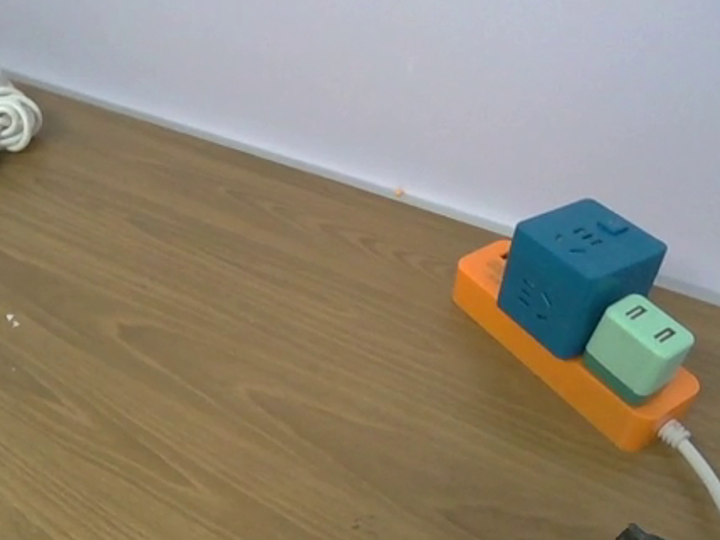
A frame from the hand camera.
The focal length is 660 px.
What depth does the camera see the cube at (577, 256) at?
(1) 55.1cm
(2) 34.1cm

2

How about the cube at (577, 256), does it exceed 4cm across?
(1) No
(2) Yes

2

